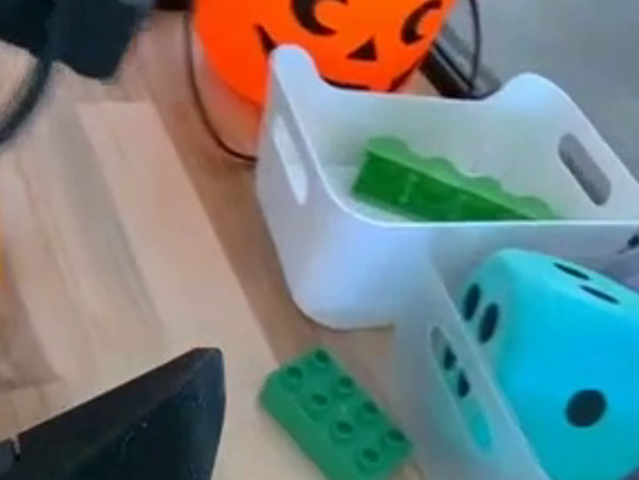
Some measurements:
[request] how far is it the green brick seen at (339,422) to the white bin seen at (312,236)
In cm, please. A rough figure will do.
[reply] About 9 cm.
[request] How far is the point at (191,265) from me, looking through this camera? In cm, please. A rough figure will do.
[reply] It's roughly 38 cm from the lens.
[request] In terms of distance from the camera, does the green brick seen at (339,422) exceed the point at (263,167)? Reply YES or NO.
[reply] NO
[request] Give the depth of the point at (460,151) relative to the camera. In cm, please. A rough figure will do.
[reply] Its depth is about 47 cm.
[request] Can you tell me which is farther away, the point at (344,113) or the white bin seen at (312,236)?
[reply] The point at (344,113) is farther.
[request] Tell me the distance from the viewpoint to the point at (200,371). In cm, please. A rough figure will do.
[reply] It's 10 cm away.
